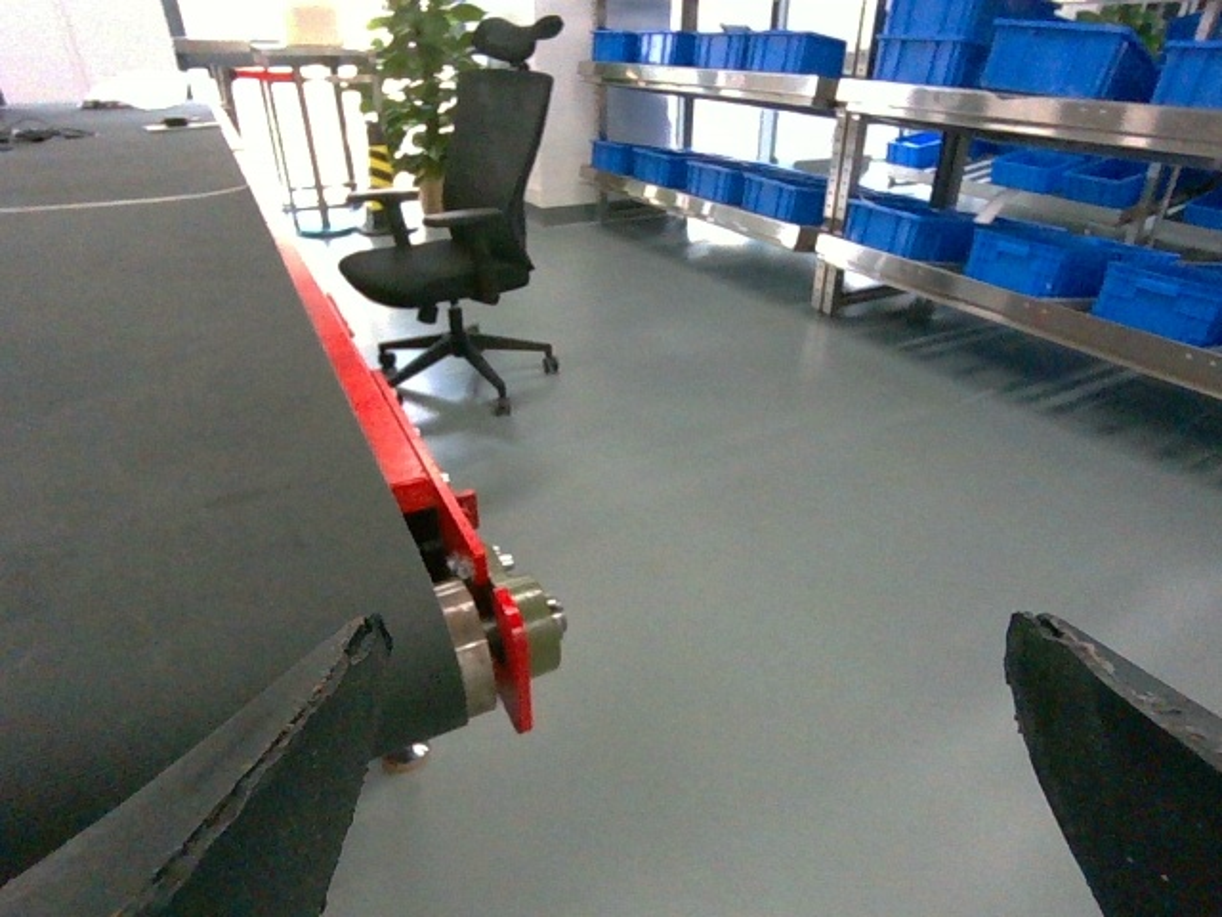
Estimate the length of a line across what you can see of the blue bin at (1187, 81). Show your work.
Real size: about 15.5 cm
Endpoints: (1187, 42), (1187, 106)
Apparent size = 106 - 42 = 64 px
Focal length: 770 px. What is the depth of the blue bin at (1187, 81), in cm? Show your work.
Distance from the camera = focal length * real size / apparent size = 770 * 15.5 / 64 = 186.5 cm
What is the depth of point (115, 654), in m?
0.406
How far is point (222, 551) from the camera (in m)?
0.483
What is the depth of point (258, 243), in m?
1.121
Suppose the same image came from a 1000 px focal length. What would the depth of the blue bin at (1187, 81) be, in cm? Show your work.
Distance from the camera = focal length * real size / apparent size = 1000 * 15.5 / 64 = 242.2 cm
